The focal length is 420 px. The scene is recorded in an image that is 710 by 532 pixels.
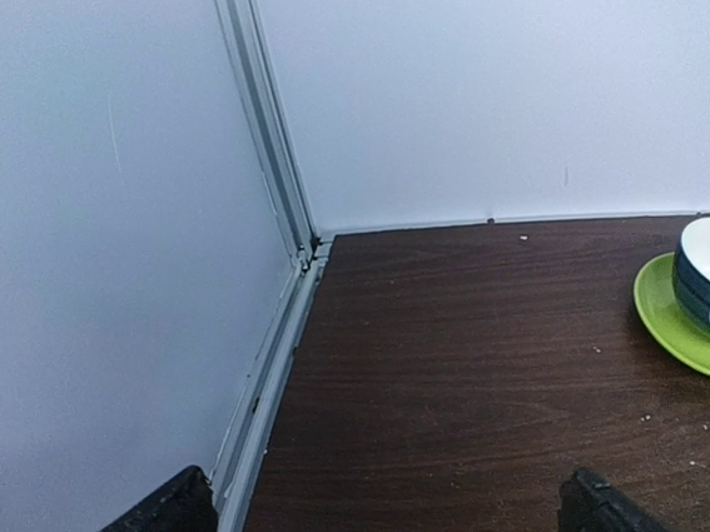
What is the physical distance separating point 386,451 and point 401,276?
17.9cm

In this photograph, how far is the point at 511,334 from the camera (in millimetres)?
301

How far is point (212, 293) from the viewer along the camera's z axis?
322mm

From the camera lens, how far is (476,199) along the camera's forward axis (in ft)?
1.50

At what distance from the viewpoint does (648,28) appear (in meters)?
0.30

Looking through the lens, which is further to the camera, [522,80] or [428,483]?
[522,80]

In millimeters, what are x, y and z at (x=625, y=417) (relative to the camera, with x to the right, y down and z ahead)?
(172, 97, 219)

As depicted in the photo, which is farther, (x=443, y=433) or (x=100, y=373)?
(x=443, y=433)

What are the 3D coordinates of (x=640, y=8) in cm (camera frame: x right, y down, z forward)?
(27.5, -25.9, 29.6)

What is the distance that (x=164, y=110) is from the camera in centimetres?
27.2

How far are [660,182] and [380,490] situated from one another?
0.45 m

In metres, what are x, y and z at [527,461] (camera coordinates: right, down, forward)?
(0.101, 0.116, 0.217)

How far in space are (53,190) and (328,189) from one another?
1.079 feet

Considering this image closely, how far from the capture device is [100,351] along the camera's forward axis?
0.20 m

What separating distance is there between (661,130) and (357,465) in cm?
44.7

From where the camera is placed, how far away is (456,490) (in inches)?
8.41

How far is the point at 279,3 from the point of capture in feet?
1.18

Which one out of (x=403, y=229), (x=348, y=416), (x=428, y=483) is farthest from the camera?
(x=403, y=229)

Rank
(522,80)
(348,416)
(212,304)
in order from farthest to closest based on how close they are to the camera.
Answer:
1. (522,80)
2. (212,304)
3. (348,416)

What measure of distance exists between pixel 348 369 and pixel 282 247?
7.55 inches

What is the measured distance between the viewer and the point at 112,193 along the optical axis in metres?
0.22

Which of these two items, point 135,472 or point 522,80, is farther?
point 522,80

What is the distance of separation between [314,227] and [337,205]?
1.57 inches
